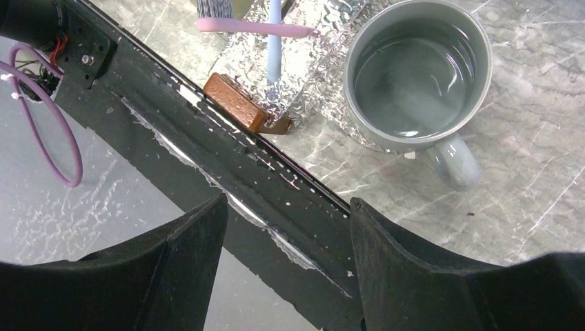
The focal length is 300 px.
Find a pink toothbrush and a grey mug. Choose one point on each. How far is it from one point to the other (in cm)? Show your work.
Pink toothbrush: at (210, 24), depth: about 12.2 cm
Grey mug: at (417, 70), depth: about 25.8 cm
Gap across the image: about 14.2 cm
Depth gap = 25.8 - 12.2 = 13.6 cm
Total distance = sqrt(gap across the image^2 + depth gap^2) = sqrt(14.2^2 + 13.6^2) = 19.7 cm
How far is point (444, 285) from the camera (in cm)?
5.1
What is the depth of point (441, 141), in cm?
19.2
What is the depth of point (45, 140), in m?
0.399
